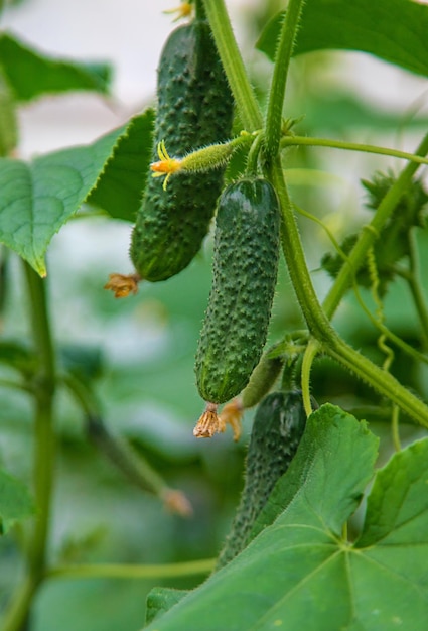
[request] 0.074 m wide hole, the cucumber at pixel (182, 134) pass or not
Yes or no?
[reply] Yes
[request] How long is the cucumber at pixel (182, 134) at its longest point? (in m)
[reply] Estimated 0.113 m.
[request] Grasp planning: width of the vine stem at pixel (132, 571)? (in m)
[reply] Approximately 0.007 m.
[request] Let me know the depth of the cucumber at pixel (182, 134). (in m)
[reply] About 0.607 m.
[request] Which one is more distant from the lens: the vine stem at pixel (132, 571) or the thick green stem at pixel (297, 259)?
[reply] The vine stem.
